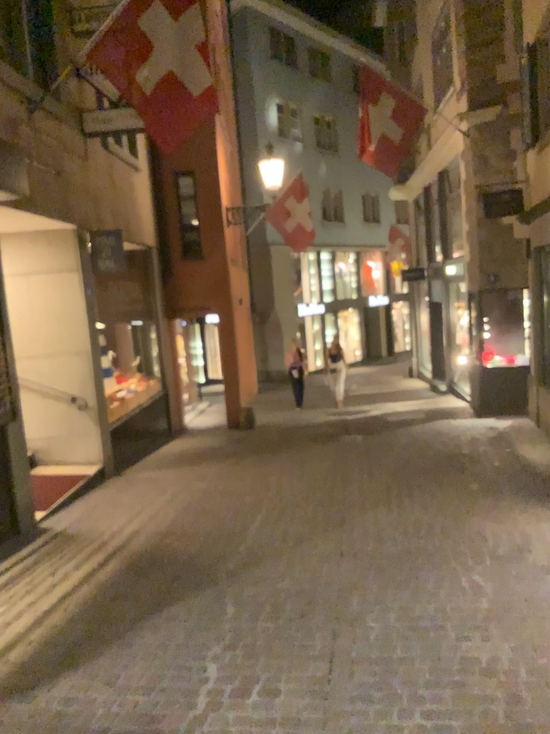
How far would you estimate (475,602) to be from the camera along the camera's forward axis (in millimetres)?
3516

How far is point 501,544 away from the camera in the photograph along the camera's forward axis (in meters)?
4.37

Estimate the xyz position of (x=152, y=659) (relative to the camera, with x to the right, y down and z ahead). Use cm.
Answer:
(-61, 151, 311)

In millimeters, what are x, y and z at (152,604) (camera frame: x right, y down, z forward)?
(-744, 1499, 3771)

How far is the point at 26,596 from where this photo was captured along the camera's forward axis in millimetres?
3982

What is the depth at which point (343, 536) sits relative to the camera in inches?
191

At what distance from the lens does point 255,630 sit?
3354 mm

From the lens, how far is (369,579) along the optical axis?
3.95m

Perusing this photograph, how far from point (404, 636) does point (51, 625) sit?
6.53ft

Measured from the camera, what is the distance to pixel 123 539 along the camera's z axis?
16.3 ft

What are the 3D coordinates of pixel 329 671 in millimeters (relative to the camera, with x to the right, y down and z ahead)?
(260, 1459, 2895)

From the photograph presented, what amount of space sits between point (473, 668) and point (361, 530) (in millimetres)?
2111

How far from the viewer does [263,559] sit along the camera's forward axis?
4473 mm

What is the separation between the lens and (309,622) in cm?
341
